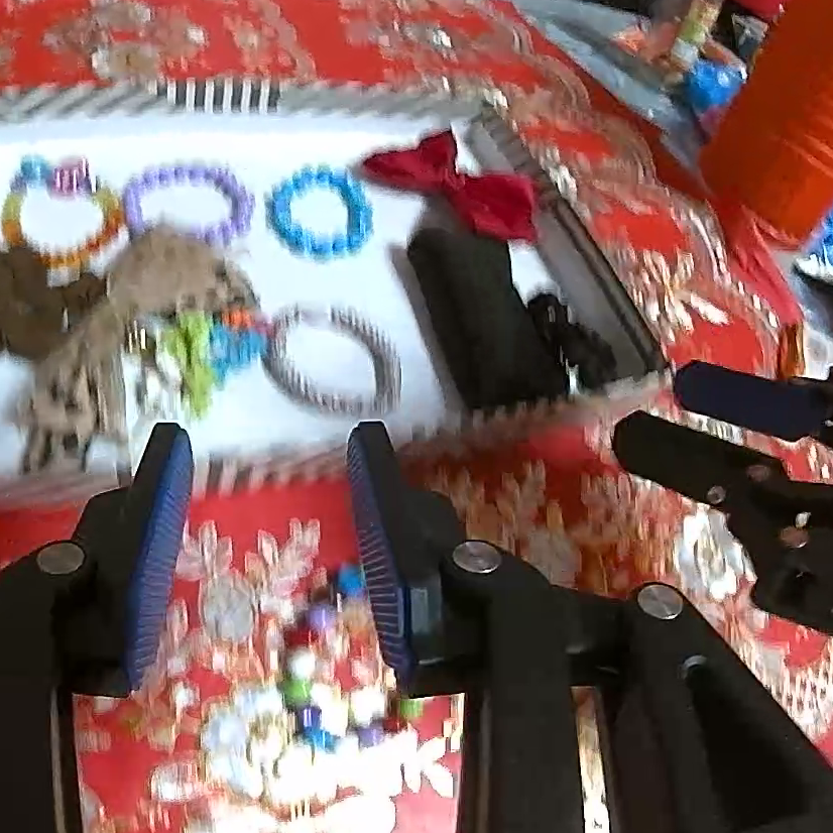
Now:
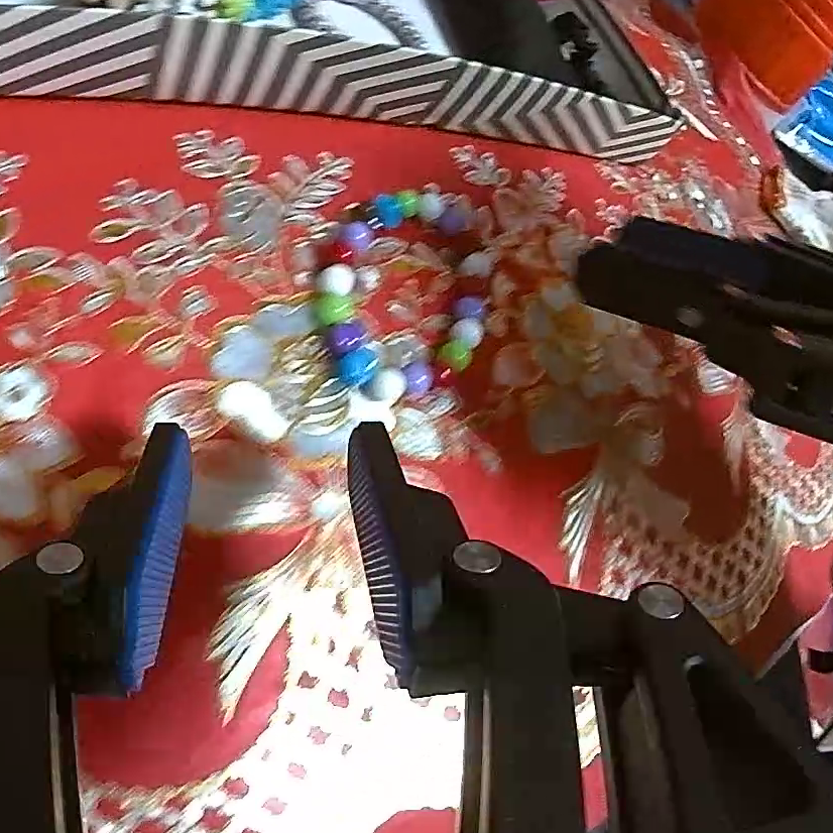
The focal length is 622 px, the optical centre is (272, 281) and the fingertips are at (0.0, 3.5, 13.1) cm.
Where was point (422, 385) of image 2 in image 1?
[375, 742]
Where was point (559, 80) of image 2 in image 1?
[532, 384]
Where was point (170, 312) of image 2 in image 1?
[163, 702]
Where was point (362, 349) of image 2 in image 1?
[322, 726]
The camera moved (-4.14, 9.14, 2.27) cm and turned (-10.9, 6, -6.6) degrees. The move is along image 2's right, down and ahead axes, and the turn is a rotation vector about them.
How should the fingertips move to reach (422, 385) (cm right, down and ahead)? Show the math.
Same point in image 1: (375, 742)
Lens distortion: too large to triangulate
Estimated depth ≈ 16.5 cm
Right of the camera ≈ 4.1 cm
Down from the camera ≈ 2.9 cm
From the fingertips = (right, down, depth) - fingertips = (4.1, 2.9, 16.5) - (0.0, 3.5, 13.1) = (4.1, -0.6, 3.4) cm
Would closing now pinch that exact spot? no
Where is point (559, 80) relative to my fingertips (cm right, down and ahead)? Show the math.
Same point in image 1: (532, 384)
Lens distortion: too large to triangulate
Estimated depth ≈ 23.6 cm
Right of the camera ≈ 12.3 cm
Down from the camera ≈ -8.6 cm
From the fingertips = (right, down, depth) - fingertips = (12.3, -8.6, 23.6) - (0.0, 3.5, 13.1) = (12.3, -12.1, 10.5) cm
Would closing now pinch that exact spot? no
